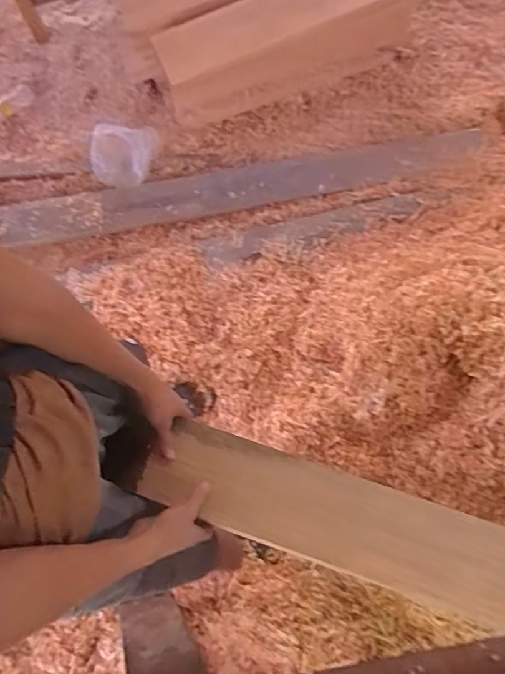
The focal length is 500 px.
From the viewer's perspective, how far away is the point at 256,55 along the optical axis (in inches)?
61.31

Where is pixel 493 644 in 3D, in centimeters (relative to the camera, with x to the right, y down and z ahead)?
(42.4, 54.0, 87.7)

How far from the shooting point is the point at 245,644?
1.058 metres

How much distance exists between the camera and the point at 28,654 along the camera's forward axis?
1316 mm

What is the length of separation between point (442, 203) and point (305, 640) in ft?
4.091

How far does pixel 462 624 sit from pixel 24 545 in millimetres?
989

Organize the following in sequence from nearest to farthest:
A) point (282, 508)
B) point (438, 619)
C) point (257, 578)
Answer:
point (282, 508)
point (438, 619)
point (257, 578)

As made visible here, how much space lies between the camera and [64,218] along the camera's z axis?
1.565 metres

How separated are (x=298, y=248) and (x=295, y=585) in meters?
0.920

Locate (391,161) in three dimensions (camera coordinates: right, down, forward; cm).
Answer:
(44.6, -56.5, 160.4)

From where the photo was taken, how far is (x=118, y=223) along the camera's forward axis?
1.561 meters

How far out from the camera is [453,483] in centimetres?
123.2

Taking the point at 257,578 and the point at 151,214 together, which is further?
the point at 151,214

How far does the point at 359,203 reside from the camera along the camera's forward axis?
1545 millimetres

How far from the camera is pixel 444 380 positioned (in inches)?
48.94

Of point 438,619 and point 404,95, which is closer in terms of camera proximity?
point 438,619

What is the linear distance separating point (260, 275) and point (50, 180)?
78.0 cm

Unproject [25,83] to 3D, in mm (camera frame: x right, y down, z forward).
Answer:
(-792, -883, 1742)

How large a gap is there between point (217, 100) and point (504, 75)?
0.968m

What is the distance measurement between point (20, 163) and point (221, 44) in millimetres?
764

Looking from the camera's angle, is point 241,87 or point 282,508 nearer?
point 282,508

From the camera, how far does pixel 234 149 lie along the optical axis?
1.641 meters

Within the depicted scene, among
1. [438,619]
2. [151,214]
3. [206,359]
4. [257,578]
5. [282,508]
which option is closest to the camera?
[282,508]
